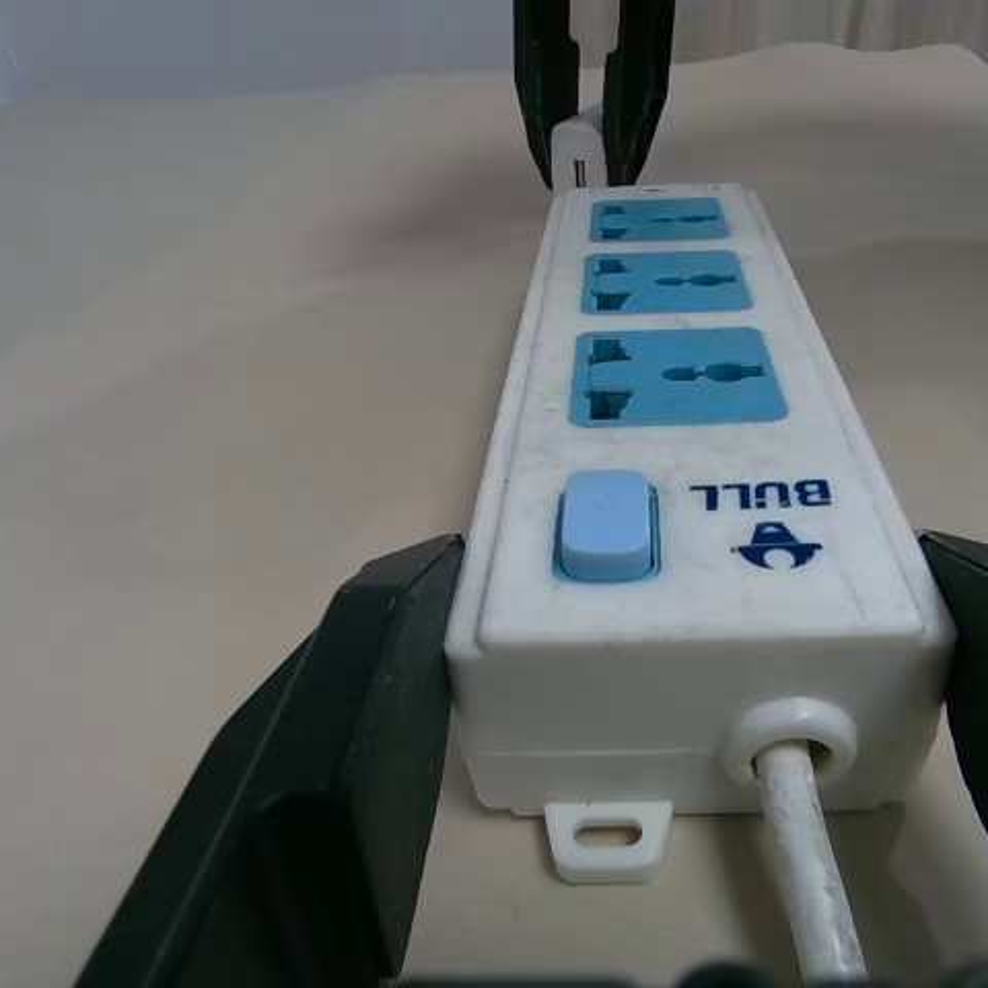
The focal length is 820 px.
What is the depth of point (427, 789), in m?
0.08
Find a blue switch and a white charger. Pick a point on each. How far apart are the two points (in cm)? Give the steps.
Blue switch: at (606, 519), depth ≈ 9.6 cm
White charger: at (698, 587), depth ≈ 9.1 cm
Difference in the image plane ≈ 1.3 cm
Depth difference = 9.6 − 9.1 = 0.5 cm
Distance = √(difference in the image plane² + depth difference²) = √(1.3² + 0.5²) = 1.4 cm
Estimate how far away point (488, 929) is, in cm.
9.2
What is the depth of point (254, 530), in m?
0.16
